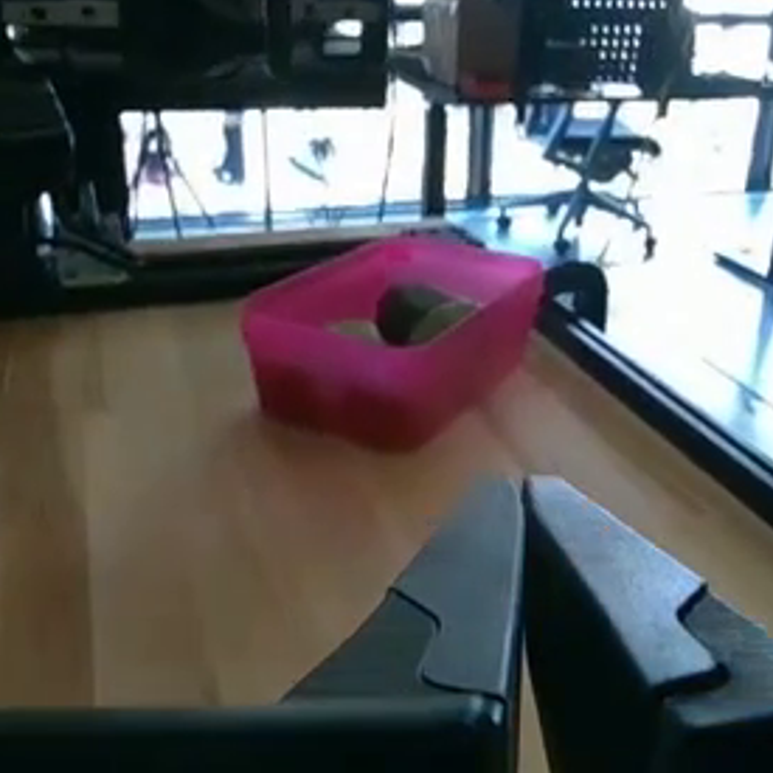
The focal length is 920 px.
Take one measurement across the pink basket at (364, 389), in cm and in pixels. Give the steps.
Physical size ≈ 17.3 cm
Edge pixels: (244, 306), (513, 367)
Size in the image = √((513 − 244)² + (367 − 306)²) = 276 px
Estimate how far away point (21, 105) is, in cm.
61.2
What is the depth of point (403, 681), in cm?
6.1
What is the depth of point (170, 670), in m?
0.35
